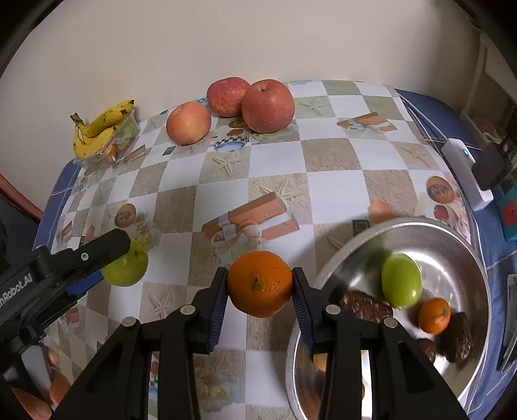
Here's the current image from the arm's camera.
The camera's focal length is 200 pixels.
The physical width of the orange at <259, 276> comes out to four centimetres.
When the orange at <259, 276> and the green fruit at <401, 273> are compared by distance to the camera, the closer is the orange.
